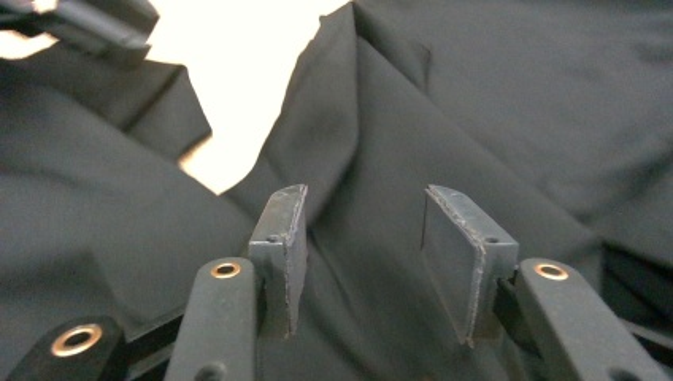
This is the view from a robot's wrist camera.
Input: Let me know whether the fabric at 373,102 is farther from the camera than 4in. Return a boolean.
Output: True
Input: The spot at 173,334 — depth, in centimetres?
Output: Approximately 6.5cm.
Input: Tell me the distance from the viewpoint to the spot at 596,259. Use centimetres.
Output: Approximately 13.6cm.
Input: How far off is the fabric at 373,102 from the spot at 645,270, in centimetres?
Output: Approximately 14.7cm.
